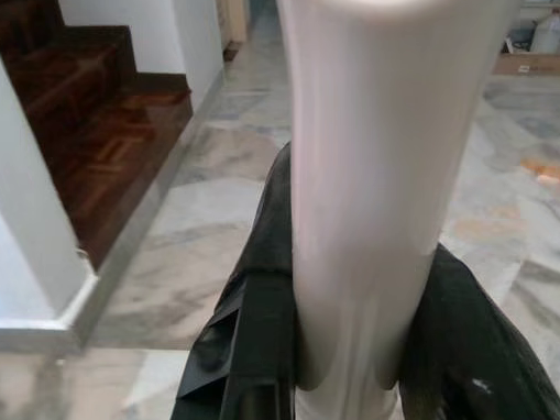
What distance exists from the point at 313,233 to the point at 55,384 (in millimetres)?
1041

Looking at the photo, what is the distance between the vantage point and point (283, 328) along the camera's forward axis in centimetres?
6.3

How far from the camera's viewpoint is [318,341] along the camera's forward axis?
7.1cm

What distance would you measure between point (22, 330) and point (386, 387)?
1049 millimetres

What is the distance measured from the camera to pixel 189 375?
6.3 cm

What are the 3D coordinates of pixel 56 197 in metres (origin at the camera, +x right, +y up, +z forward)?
(-0.432, 0.024, 0.904)

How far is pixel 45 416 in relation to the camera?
881mm

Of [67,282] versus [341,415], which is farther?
[67,282]

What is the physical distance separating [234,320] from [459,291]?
0.03m

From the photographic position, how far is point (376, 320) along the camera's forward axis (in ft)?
0.21

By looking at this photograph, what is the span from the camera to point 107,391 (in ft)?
2.98

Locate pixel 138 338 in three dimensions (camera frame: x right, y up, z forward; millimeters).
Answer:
(-310, -283, 1006)

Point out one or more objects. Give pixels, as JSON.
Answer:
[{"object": "broom handle", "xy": [363, 174]}]

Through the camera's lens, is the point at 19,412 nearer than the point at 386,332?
No

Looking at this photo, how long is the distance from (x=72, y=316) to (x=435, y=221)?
40.30 inches

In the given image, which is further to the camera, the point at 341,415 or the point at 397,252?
the point at 341,415

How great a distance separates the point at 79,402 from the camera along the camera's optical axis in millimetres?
897

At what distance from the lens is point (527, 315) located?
39.01 inches
